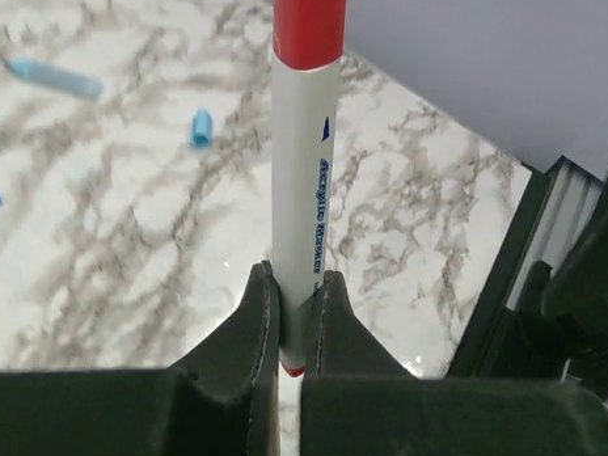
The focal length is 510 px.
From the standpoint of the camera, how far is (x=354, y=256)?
0.560 m

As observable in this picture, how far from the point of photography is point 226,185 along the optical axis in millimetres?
566

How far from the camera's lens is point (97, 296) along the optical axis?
466 mm

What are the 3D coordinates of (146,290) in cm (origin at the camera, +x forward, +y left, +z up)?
(48.1, 14.5, -5.7)

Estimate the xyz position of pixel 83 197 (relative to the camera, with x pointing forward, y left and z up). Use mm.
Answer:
(516, 218, 31)

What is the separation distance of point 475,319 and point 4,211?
0.486 meters

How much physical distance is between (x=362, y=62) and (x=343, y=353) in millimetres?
720

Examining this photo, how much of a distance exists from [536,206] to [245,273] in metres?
0.416

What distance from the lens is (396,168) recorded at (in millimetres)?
648

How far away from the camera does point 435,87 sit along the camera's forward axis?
771 millimetres

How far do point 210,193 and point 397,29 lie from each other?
398 millimetres

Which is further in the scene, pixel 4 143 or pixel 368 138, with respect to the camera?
pixel 368 138

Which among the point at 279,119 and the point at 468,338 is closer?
the point at 279,119

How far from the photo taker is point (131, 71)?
0.622m

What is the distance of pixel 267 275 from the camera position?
0.436 feet

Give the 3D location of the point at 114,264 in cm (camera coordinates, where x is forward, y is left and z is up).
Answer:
(48.7, 17.6, -3.3)

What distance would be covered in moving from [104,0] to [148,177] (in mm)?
295

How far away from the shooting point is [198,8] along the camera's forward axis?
0.717 meters

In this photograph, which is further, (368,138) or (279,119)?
(368,138)

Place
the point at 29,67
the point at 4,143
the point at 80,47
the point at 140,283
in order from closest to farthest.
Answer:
the point at 140,283 < the point at 4,143 < the point at 29,67 < the point at 80,47

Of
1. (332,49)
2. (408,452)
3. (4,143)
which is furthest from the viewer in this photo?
(4,143)

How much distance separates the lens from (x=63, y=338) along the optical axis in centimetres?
44.0

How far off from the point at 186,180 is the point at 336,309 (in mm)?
473
